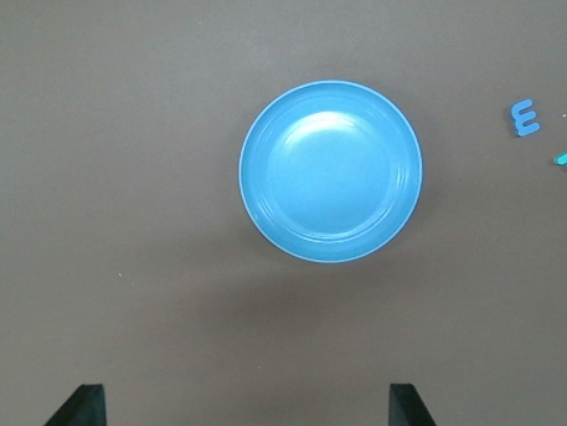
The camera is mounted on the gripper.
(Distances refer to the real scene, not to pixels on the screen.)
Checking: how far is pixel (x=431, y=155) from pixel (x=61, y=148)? 16.5 inches
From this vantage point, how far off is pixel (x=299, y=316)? 22.6 inches
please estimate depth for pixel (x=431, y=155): 21.2 inches
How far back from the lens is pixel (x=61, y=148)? 21.4 inches
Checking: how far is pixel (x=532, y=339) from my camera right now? 22.6 inches
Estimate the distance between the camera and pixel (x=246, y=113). 21.1 inches
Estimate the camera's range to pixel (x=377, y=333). 22.7 inches
